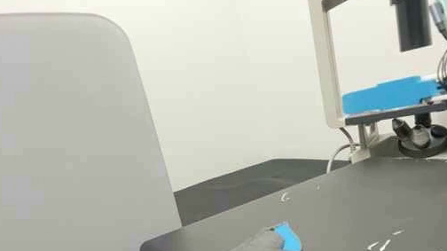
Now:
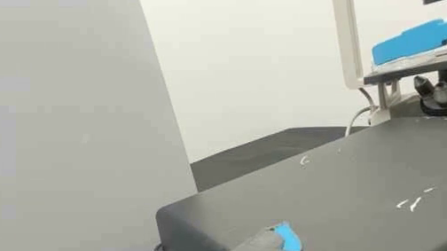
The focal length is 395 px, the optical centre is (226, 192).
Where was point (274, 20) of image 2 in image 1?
[261, 56]
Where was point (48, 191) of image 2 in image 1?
[34, 223]
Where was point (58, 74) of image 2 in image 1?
[49, 112]
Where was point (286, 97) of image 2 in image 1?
[272, 128]
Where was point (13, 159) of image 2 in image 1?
[1, 192]
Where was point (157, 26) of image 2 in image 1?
[148, 57]
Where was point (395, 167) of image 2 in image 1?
[368, 207]
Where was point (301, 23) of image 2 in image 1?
[286, 59]
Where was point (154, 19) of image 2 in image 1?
[145, 51]
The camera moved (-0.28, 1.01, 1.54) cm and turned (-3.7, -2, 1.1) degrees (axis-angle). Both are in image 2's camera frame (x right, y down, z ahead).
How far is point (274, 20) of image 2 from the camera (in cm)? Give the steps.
Same point in image 1: (261, 56)
Lens distortion: small
Corrected for the turn = (261, 56) rotated by (3.7, 2, -1.1) degrees = (273, 25)
Parallax in y = 25 - 20 = 5 px, too small to triangulate
Depth by eye ~ 170.6 cm
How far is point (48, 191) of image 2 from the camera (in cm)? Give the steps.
Same point in image 1: (34, 223)
Lens distortion: small
Corrected for the turn = (34, 223) rotated by (3.7, 2, -1.1) degrees = (52, 201)
Parallax in y = 201 - 191 = 10 px
Pixels from centre = 201 - 192 = 9 px
Depth = (focal length * move down - pixels from centre * move ahead) / parallax = (395 * 1.01 - 9 * 1.54) / 10 = (398.95 - 13.86) / 10 = 385.09 / 10 = 38.5 cm
